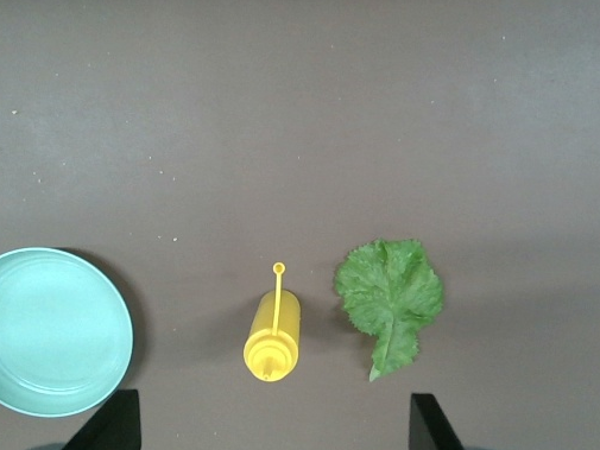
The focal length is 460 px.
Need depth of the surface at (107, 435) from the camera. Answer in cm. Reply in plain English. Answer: The image puts the surface at (107, 435) at a depth of 12.3 cm.
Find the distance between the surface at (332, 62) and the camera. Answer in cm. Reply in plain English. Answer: Along the camera's viewing axis, the surface at (332, 62) is 50.4 cm out.
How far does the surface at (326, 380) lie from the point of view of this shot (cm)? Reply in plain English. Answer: The depth of the surface at (326, 380) is 54.7 cm.
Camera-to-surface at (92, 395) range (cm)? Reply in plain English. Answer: The surface at (92, 395) is at a depth of 53.0 cm.
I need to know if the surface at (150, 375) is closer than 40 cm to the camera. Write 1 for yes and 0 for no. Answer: 0
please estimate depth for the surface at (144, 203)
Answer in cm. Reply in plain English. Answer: The estimated depth of the surface at (144, 203) from the camera is 52.4 cm.
